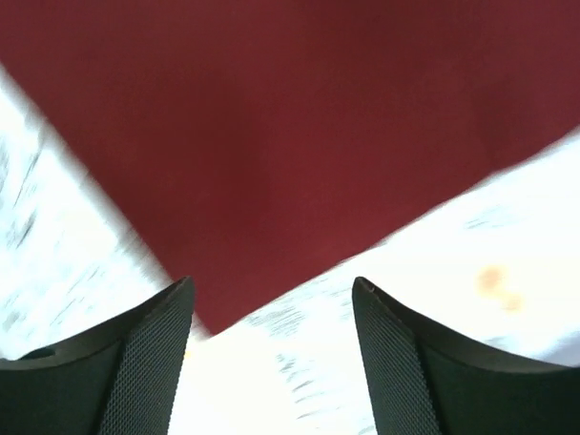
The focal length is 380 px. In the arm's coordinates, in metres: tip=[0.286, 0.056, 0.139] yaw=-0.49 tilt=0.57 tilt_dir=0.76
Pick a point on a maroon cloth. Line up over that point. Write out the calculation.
Maroon cloth: pixel (265, 137)
Going straight down, the gripper lands at: (240, 208)
Offset right in the image ≈ 0.017 m
Offset up in the image ≈ 0.047 m
Image right, in the arm's axes = (cos(yaw), sin(yaw)) = (cos(-0.49), sin(-0.49)) = (0.882, -0.471)
Image up, in the arm's axes = (-sin(yaw), cos(yaw)) = (0.471, 0.882)
Move = offset right * image right + offset up * image up = 0.017 * (0.882, -0.471) + 0.047 * (0.471, 0.882) = (0.037, 0.033) m
Target = tip + move = (0.286, 0.056) + (0.037, 0.033) = (0.323, 0.089) m
Distance to move = sqrt(0.037^2 + 0.033^2) = 0.050 m
Lined up to begin with (within 0.02 m)? 0.050 >= 0.02, so no
